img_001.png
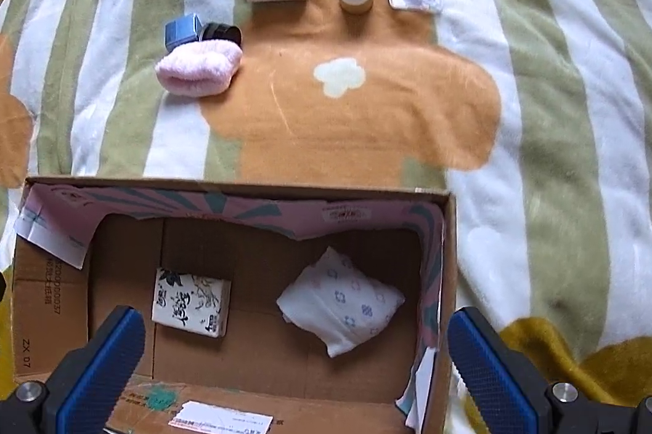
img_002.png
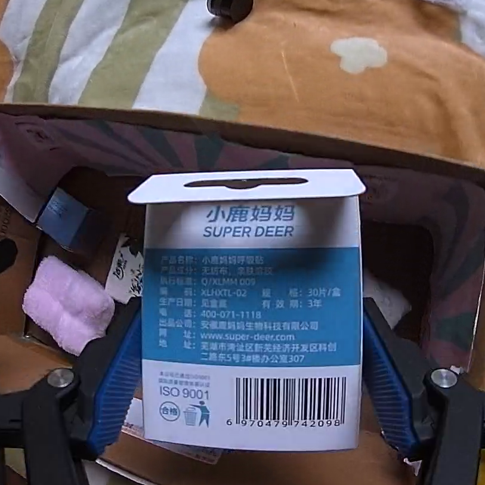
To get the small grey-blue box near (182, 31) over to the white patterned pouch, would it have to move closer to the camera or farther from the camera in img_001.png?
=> Closer
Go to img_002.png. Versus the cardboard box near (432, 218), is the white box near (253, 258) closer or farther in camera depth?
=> Closer
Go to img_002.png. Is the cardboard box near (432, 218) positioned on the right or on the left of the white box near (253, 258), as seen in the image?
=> Right
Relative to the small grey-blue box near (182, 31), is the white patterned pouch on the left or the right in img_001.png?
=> Right
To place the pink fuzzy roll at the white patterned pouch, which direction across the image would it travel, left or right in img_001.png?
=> Right
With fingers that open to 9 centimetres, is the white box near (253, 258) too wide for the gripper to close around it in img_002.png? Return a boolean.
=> False
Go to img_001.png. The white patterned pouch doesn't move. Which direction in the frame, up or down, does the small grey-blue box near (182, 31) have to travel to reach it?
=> Down
